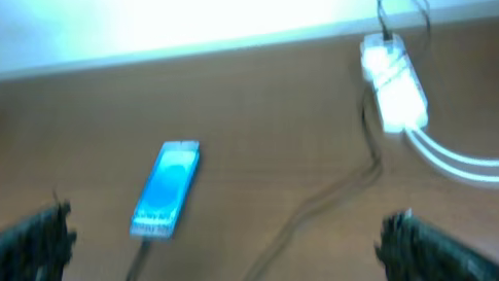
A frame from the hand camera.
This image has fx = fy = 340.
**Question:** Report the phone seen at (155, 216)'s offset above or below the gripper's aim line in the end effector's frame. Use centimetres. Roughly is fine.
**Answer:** down: 29

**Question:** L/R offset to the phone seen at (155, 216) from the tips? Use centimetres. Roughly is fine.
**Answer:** left: 11

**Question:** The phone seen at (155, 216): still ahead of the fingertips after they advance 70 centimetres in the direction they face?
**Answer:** No

